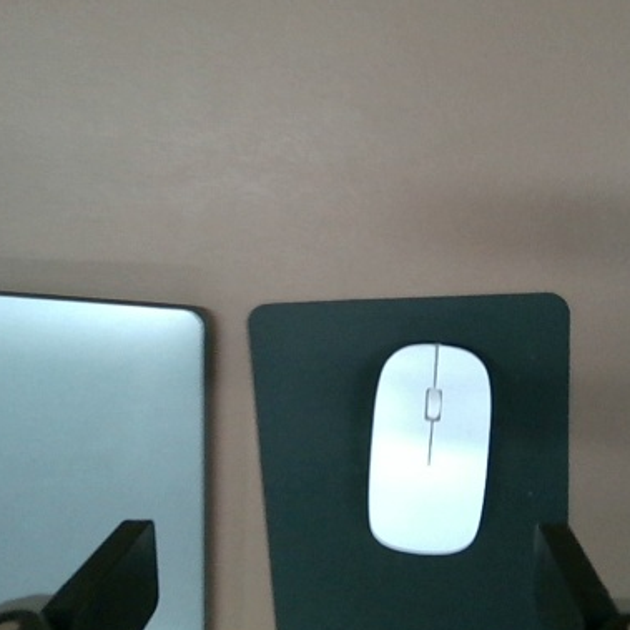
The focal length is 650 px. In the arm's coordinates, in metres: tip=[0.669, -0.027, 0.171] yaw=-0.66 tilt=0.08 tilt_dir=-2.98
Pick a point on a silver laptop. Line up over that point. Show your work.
Silver laptop: pixel (20, 426)
Where the gripper would land: (382, 392)
Gap right in the image ≈ -0.194 m
Gap up in the image ≈ -0.020 m
Image right, in the arm's axes = (cos(yaw), sin(yaw)) = (cos(-0.66), sin(-0.66)) = (0.790, -0.613)
Image up, in the arm's axes = (-sin(yaw), cos(yaw)) = (0.613, 0.790)
Move = gap right · image right + gap up · image up = -0.194 · (0.790, -0.613) + (-0.020) · (0.613, 0.790) = (-0.166, 0.103) m
Target = tip + move = (0.669, -0.027) + (-0.166, 0.103) = (0.503, 0.076) m
Distance to move = √((-0.166)² + 0.103²) = 0.195 m
Lined up to begin with (within 0.02 m)? 0.195 ≥ 0.02, so no
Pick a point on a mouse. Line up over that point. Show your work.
Mouse: pixel (431, 438)
Where the gripper would land: (382, 392)
Gap right in the image ≈ 0.024 m
Gap up in the image ≈ -0.022 m
Image right, in the arm's axes = (cos(yaw), sin(yaw)) = (cos(-0.66), sin(-0.66)) = (0.790, -0.613)
Image up, in the arm's axes = (-sin(yaw), cos(yaw)) = (0.613, 0.790)
Move = gap right · image right + gap up · image up = 0.024 · (0.790, -0.613) + (-0.022) · (0.613, 0.790) = (0.005, -0.032) m
Target = tip + move = (0.669, -0.027) + (0.005, -0.032) = (0.674, -0.059) m
Distance to move = √(0.005² + (-0.032)²) = 0.032 m
Lined up to begin with (within 0.02 m)? 0.032 ≥ 0.02, so no
